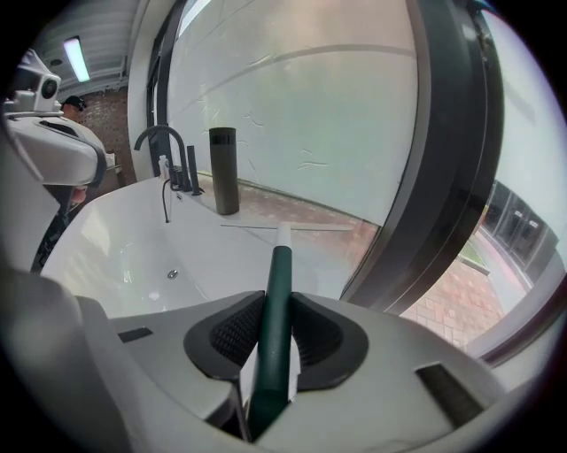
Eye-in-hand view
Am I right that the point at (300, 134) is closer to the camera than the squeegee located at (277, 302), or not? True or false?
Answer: False.
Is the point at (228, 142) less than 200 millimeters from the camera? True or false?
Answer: False.
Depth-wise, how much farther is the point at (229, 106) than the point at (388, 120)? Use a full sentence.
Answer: How much farther the point at (229, 106) is than the point at (388, 120) from the camera: 203 millimeters.
